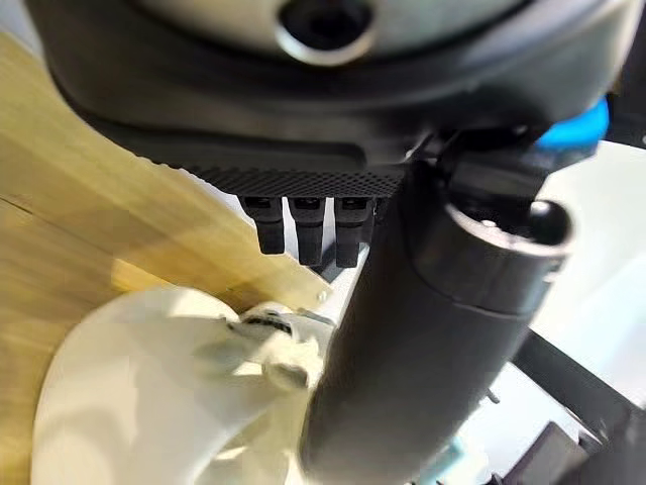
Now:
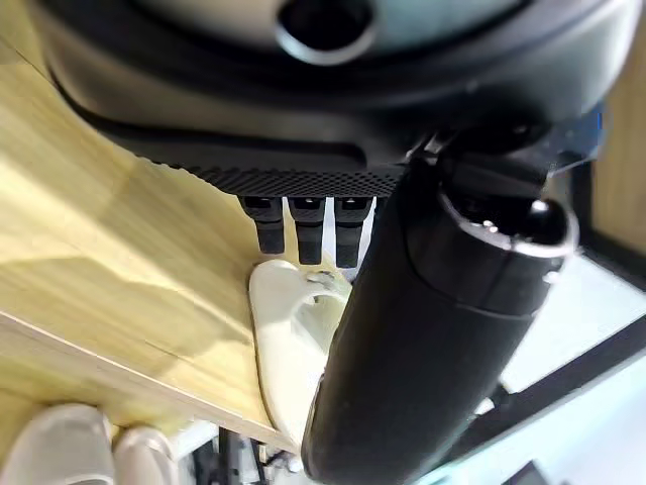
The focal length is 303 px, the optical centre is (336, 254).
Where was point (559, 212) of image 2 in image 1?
on the gripper
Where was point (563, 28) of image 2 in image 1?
on the gripper
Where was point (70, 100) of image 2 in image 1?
on the gripper
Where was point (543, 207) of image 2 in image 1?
on the gripper
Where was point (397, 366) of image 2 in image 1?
on the gripper
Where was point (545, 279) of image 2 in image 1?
on the gripper
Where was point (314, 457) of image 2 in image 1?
on the gripper
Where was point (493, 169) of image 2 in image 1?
on the gripper
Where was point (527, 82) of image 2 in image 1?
on the gripper
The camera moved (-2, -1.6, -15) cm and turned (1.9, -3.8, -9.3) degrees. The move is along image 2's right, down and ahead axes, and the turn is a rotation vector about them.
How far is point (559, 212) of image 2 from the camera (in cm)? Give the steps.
In image 1: it moves with the camera, so can't triangulate
Estimated depth ≈ 5.4 cm
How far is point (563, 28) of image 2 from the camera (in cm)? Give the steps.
In image 1: it moves with the camera, so can't triangulate
Estimated depth ≈ 4.0 cm
